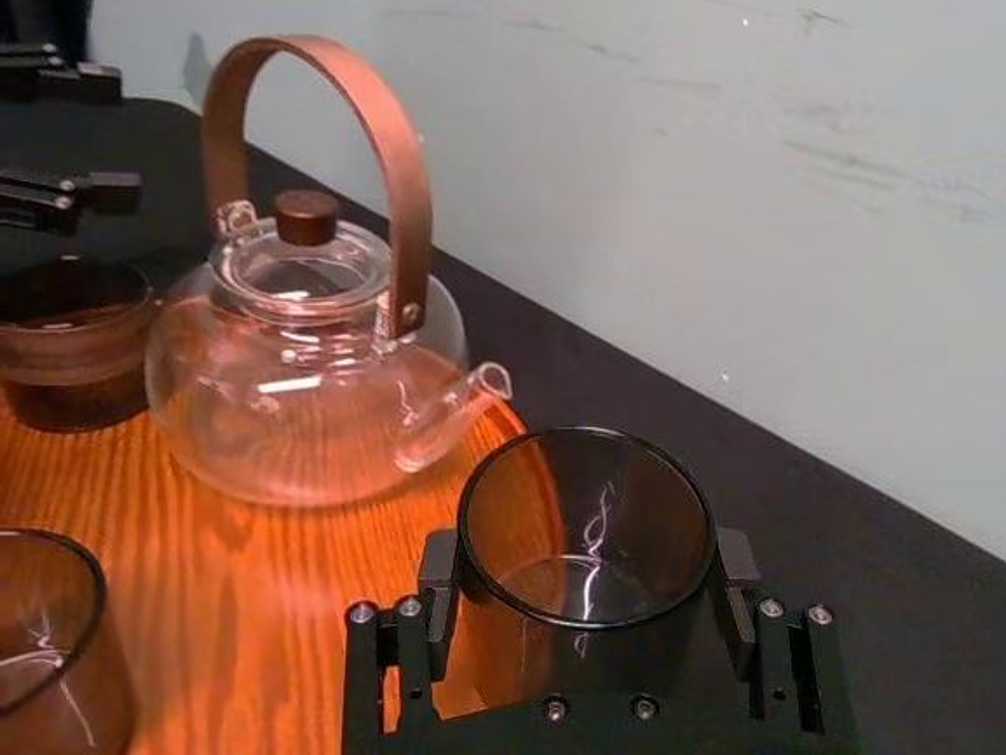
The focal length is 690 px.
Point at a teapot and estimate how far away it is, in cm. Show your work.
Position in the image: (307, 379)
Edges: (211, 84), (369, 496)
Size in pixels = √((369 − 211)² + (496 − 84)²) = 441 px
Physical size ≈ 18.8 cm
Depth = focal length × physical size ÷ size in pixels = 690 × 18.8 ÷ 441 = 29.4 cm
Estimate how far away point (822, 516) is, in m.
0.358
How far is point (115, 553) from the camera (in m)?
0.273
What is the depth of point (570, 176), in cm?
46.2
